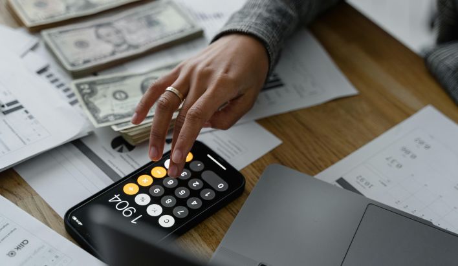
**Question:** Pixel (457, 118) or pixel (74, 212), which one's closer?
A: pixel (74, 212)
B: pixel (457, 118)
**Answer:** A

**Question:** How far does the financial document at (123, 159) lie from the point of view of this shot?
A: 31.1 centimeters
B: 14.7 centimeters
C: 66.0 centimeters
**Answer:** C

**Question:** How far does the camera sit from the black smartphone at (162, 197)?
A: 108.4 centimeters
B: 61.1 centimeters
**Answer:** B

**Question:** How far are the financial document at (123, 159) and the black smartphone at (162, 197) from each other?
A: 7.1 centimeters
B: 3.7 centimeters
**Answer:** A

**Question:** Estimate the distance that separates pixel (457, 118) and pixel (227, 91).
A: 37.7 centimeters
B: 24.5 centimeters
**Answer:** B

**Question:** How far back from the lens is pixel (227, 91)?
A: 117.2 centimeters
B: 38.1 centimeters
C: 21.7 centimeters
D: 66.8 centimeters
**Answer:** D

